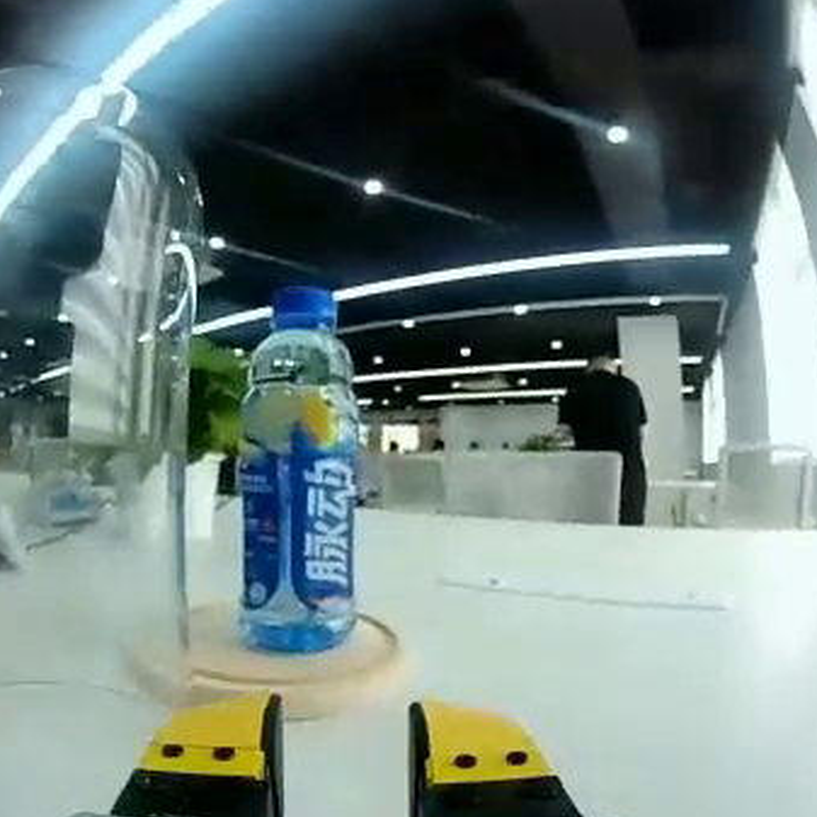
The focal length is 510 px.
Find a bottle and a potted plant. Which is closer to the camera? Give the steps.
Bottle: pixel (296, 410), depth ~ 27.3 cm
Potted plant: pixel (216, 374), depth ~ 66.7 cm
Compare the depths: 27.3 < 66.7
Answer: bottle
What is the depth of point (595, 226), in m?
3.379
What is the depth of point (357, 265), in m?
4.256
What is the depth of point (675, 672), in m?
0.242
